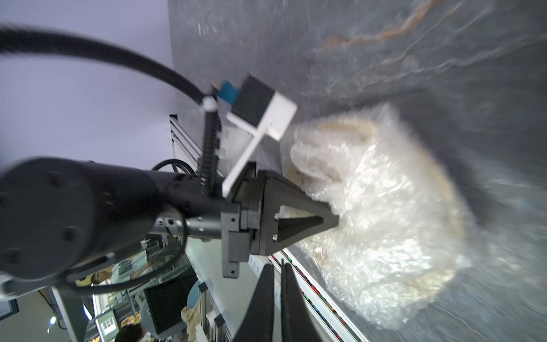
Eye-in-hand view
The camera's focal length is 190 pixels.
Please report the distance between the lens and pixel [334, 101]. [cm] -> 17.1 centimetres
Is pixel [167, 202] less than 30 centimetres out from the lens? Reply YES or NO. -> YES
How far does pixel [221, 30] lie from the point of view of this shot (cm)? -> 27.4 centimetres
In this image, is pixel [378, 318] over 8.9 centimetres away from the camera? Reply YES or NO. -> YES
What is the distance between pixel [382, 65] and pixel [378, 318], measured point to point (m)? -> 0.190 metres
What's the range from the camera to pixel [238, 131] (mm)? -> 157 millimetres
